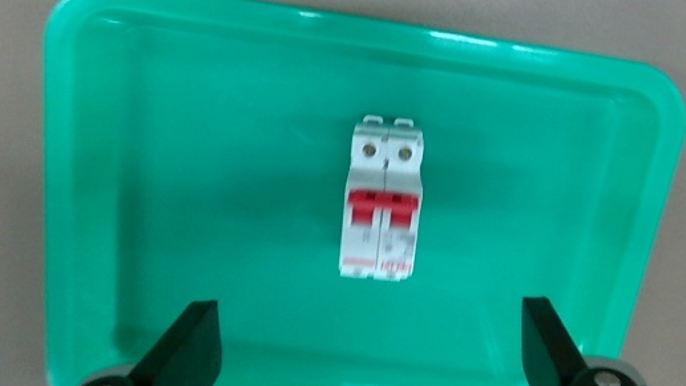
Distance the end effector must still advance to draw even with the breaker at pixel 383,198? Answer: 7.0 centimetres
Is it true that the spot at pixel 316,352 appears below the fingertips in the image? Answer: yes
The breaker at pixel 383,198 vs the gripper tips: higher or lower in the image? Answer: higher
